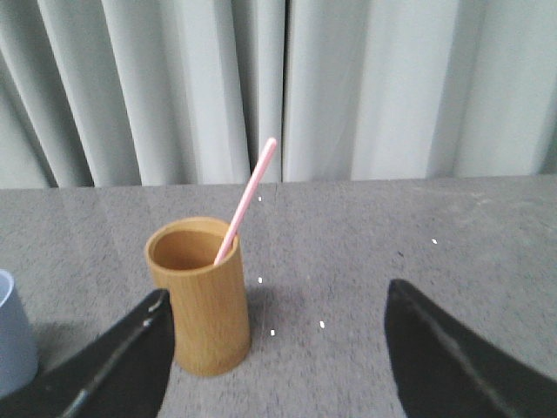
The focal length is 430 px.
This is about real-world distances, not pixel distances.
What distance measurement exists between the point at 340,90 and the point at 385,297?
13.02 inches

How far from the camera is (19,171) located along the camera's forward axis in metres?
0.725

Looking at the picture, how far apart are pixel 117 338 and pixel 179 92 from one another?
63.5 cm

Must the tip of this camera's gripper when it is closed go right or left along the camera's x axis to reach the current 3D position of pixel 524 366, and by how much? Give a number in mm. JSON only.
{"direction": "right", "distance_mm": 39}

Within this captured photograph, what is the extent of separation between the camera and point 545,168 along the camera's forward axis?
0.716 metres

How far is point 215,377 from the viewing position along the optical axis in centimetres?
40.7

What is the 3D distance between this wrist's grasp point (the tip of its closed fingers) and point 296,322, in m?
0.358

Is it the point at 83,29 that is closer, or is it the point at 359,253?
the point at 359,253

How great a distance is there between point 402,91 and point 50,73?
1.769ft

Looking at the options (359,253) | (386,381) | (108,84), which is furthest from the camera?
(108,84)

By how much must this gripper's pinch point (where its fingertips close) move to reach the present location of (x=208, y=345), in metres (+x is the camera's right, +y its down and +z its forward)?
(-0.063, 0.098, 0.266)

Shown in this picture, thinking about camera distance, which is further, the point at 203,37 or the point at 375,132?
the point at 375,132

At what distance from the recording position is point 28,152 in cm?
71.4

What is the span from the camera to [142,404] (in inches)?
3.52

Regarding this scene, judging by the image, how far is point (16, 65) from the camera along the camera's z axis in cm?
62.7

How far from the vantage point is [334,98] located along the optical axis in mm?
665

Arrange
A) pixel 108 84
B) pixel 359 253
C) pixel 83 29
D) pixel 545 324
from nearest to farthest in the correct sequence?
pixel 545 324
pixel 359 253
pixel 83 29
pixel 108 84

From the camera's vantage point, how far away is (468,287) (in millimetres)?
490

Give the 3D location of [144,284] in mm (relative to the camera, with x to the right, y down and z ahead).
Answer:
(-160, 104, 523)

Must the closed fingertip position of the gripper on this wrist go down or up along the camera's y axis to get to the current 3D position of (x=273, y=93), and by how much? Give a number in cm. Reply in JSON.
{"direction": "up", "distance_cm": 19.0}

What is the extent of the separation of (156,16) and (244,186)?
0.283 m

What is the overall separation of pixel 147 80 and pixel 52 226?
259mm

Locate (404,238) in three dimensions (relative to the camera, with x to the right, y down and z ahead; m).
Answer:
(0.171, 0.052, 0.572)

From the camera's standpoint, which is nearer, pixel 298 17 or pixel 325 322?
pixel 325 322

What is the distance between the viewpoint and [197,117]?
0.678 metres

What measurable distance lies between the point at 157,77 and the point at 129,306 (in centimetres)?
34.8

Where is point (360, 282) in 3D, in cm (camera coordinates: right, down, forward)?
(10.1, 9.9, 50.7)
